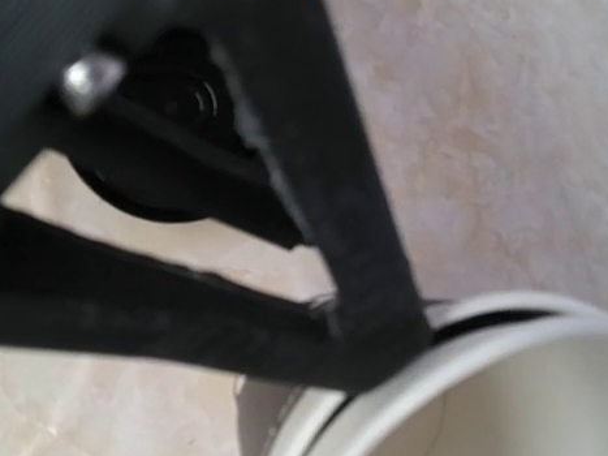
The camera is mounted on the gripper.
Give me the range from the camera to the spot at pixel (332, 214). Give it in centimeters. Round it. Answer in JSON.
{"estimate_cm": 7}

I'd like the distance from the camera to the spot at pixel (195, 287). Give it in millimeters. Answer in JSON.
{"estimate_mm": 84}

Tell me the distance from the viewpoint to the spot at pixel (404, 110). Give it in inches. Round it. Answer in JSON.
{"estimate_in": 12}

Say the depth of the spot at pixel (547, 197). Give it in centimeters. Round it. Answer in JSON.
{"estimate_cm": 32}

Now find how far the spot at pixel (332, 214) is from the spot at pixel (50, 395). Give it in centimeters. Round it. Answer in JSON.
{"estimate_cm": 22}

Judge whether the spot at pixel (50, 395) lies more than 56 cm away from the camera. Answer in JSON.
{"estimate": false}

